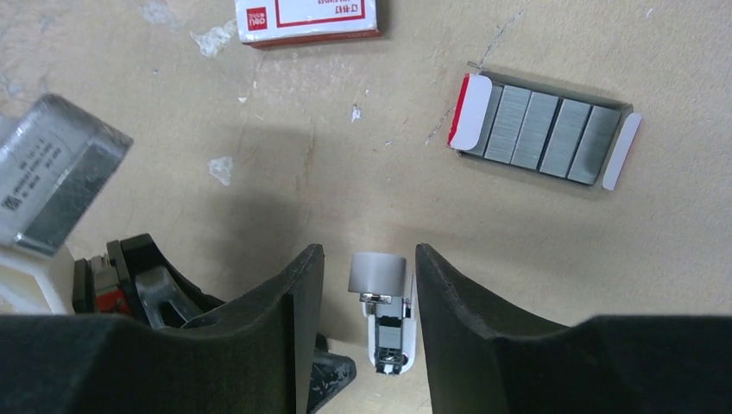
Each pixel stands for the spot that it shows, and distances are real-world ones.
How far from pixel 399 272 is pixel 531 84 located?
0.348 ft

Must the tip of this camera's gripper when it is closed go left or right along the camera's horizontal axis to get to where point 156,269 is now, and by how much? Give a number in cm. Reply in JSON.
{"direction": "left", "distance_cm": 7.4}

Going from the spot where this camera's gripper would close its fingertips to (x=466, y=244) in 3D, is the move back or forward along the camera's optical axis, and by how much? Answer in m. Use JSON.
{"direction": "forward", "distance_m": 0.051}

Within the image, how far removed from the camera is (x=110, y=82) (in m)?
0.216

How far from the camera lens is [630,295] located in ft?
0.627

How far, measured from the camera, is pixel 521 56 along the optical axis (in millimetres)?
175

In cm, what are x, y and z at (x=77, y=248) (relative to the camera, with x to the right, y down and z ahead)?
(-19.9, 2.4, 24.8)

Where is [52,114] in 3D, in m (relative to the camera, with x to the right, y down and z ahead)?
(-0.084, -0.026, 0.097)

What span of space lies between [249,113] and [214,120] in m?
0.022

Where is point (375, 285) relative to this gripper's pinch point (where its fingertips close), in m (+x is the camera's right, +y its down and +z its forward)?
(0.003, 0.012, -0.011)

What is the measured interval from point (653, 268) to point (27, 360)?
231mm

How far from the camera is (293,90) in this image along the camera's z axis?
19.8 centimetres

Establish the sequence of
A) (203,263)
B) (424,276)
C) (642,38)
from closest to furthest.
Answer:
(424,276), (642,38), (203,263)

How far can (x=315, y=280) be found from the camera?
4.79 inches

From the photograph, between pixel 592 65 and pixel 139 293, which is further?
pixel 592 65

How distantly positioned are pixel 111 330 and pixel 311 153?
17.6 cm

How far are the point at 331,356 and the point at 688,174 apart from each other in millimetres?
194

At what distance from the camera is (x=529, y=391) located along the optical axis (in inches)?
1.88

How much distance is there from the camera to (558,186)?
7.31 inches

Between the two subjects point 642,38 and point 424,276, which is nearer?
point 424,276

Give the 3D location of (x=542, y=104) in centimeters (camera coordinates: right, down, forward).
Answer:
(7.8, -5.0, 17.2)

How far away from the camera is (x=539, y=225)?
19.1 centimetres

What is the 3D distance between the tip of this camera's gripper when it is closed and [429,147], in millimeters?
72

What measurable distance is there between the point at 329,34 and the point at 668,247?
195 mm

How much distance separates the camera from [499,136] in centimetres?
17.8

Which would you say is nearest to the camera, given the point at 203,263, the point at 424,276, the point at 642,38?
the point at 424,276

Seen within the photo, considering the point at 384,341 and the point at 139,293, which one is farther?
the point at 384,341
